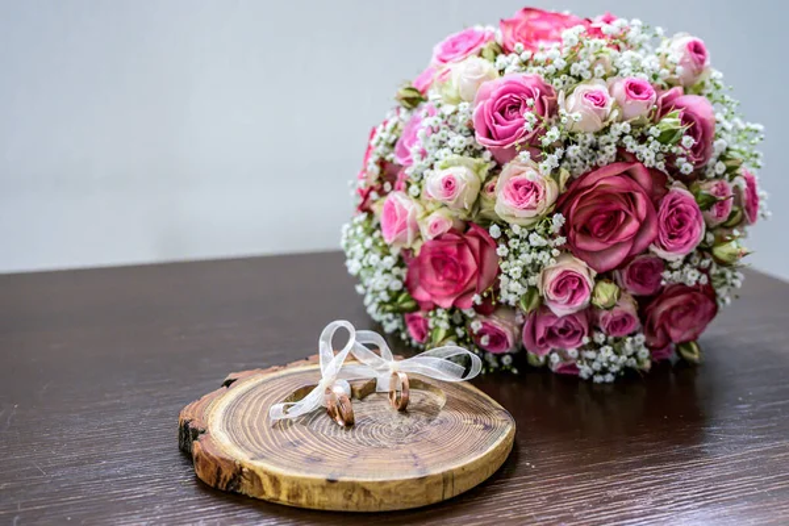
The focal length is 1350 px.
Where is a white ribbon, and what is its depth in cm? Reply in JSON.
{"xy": [371, 367], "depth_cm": 67.7}
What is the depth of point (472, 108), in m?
0.73
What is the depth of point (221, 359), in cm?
75.6
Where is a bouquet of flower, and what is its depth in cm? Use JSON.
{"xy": [559, 197], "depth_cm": 71.0}
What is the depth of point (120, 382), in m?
0.72
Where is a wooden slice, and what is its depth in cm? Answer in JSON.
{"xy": [339, 454], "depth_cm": 60.0}
